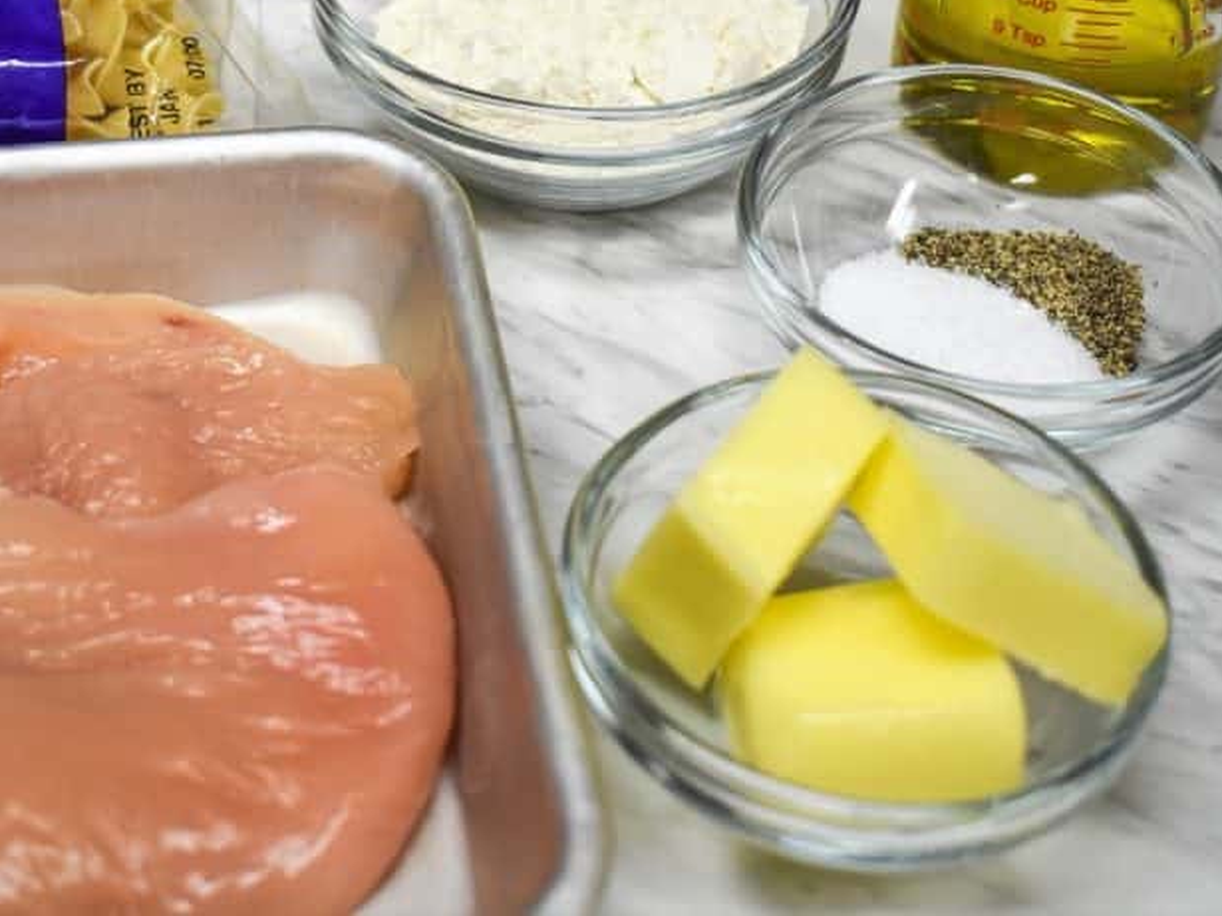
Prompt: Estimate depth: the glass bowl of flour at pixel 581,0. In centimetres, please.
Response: 51.0cm

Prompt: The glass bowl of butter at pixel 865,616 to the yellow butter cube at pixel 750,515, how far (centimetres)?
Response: 2.0cm

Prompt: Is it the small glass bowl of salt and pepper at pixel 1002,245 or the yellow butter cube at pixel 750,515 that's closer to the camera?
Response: the yellow butter cube

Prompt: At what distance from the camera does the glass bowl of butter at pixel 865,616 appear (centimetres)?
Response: 40.4cm

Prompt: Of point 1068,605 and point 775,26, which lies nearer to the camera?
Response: point 1068,605

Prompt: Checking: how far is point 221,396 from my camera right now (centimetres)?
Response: 44.9cm

